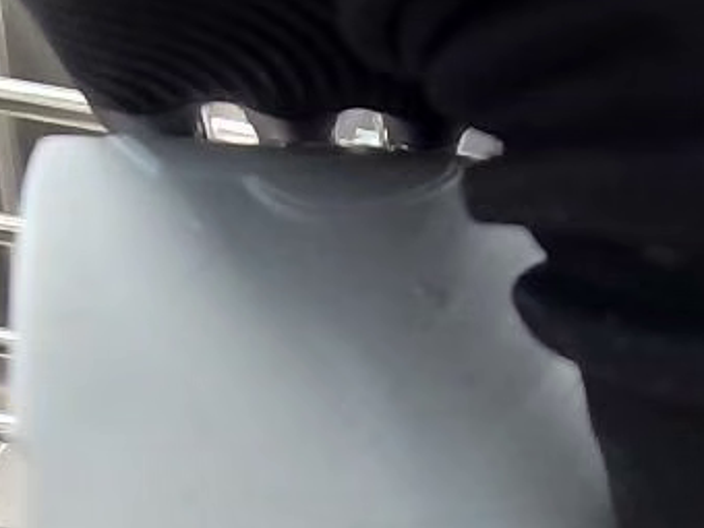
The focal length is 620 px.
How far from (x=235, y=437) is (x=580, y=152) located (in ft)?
0.224

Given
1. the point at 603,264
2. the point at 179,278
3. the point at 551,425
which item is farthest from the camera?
the point at 179,278

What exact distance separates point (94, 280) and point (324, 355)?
0.041 metres

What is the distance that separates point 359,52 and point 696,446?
0.200 ft

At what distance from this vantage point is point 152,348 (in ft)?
0.353

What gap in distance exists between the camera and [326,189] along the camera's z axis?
0.378 ft

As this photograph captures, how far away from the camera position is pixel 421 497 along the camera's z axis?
0.096 meters

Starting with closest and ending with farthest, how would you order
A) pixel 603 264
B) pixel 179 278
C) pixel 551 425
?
pixel 603 264 < pixel 551 425 < pixel 179 278

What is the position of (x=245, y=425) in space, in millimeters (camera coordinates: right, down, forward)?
(-17, 26, 102)

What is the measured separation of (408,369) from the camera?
0.104 meters

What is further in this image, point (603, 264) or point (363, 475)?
point (363, 475)

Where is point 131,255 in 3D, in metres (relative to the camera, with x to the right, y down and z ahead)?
(-0.037, -0.001, 0.114)

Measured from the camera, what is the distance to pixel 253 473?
0.099m

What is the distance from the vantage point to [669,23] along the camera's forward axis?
0.050 meters

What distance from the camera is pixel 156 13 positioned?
0.089m

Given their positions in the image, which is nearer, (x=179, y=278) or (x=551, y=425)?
(x=551, y=425)

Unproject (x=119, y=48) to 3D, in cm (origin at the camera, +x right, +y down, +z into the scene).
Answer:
(-3.4, -3.1, 10.1)

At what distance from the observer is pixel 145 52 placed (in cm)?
9.9

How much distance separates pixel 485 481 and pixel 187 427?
4.9 centimetres

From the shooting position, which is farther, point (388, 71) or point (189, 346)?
point (189, 346)

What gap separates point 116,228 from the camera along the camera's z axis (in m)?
0.115

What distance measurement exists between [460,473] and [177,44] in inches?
3.01
